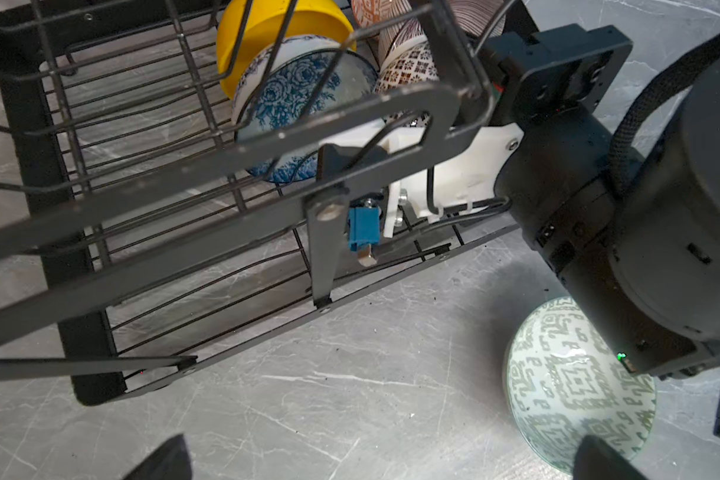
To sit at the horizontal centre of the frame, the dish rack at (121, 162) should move right.
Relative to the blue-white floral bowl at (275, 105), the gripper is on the right.
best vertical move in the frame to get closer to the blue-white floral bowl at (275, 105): up
